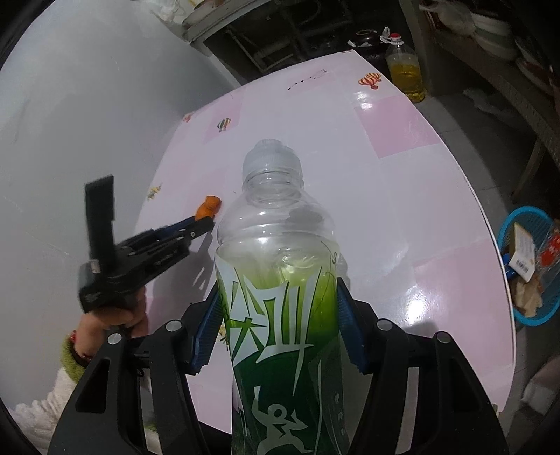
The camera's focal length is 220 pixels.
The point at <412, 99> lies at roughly 71 cm from the camera.
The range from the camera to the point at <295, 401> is 7 cm.
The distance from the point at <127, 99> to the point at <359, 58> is 65 cm.
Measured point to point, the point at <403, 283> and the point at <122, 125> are 71 cm apart.
